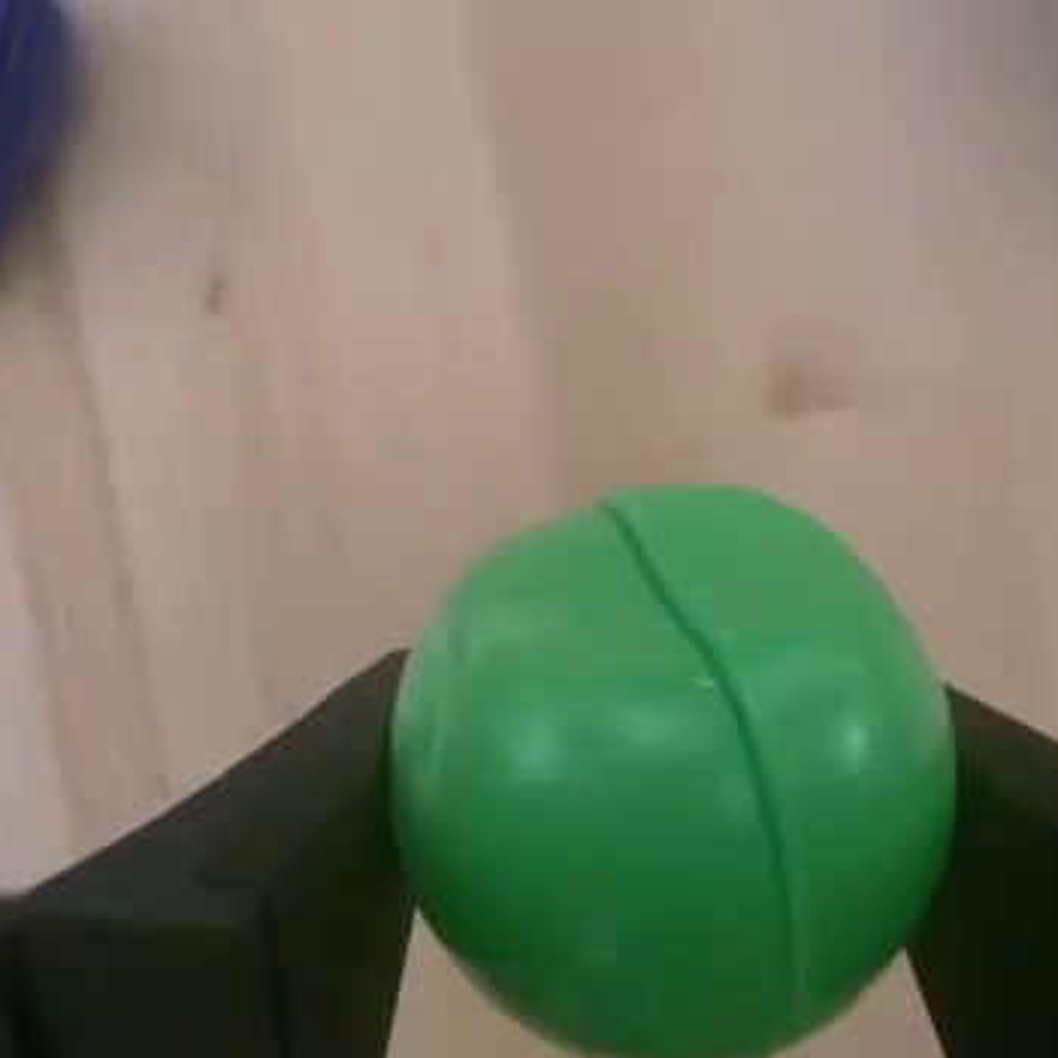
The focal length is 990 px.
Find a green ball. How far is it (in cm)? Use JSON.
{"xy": [678, 772], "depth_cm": 7.2}
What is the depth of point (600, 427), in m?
0.21
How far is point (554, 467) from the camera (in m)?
0.21
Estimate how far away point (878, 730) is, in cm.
7.4
